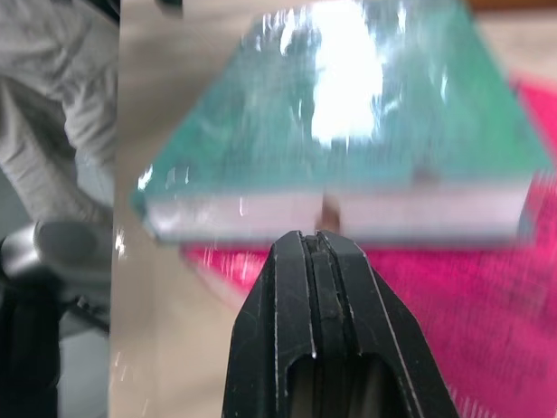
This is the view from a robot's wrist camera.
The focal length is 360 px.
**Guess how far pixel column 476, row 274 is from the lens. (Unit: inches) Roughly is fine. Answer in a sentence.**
It's about 4 inches away.

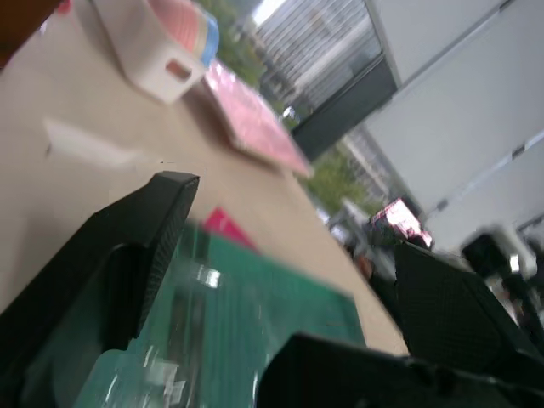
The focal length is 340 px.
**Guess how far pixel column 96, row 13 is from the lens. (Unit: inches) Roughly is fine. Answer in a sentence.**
It's about 15 inches away.

